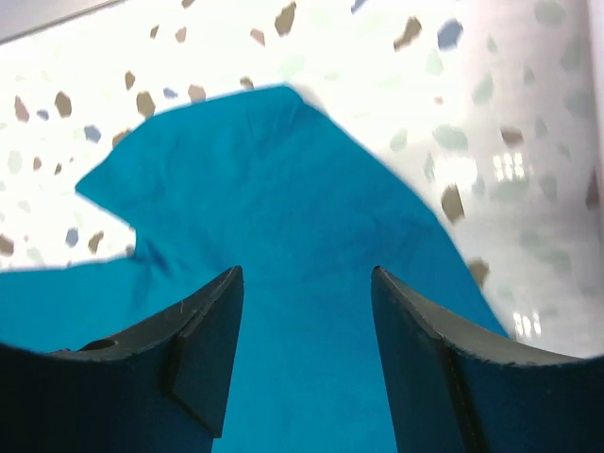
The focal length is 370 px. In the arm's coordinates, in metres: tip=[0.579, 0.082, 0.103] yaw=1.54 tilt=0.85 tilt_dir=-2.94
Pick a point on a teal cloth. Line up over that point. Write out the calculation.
Teal cloth: pixel (248, 179)
Going straight down, the gripper lands at: (342, 254)
Gap right in the picture ≈ -0.059 m
Gap up in the picture ≈ 0.047 m
Picture right, in the arm's axes = (cos(yaw), sin(yaw)) = (cos(1.54), sin(1.54)) = (0.031, 1.000)
Picture up, in the arm's axes = (-sin(yaw), cos(yaw)) = (-1.000, 0.031)
Move = gap right × picture right + gap up × picture up = -0.059 × (0.031, 1.000) + 0.047 × (-1.000, 0.031) = (-0.049, -0.058) m
Target = tip + move = (0.579, 0.082) + (-0.049, -0.058) = (0.530, 0.024) m
Length of the move = √((-0.049)² + (-0.058)²) = 0.076 m
Lined up before the move (within 0.02 m)? 0.076 ≥ 0.02, so no
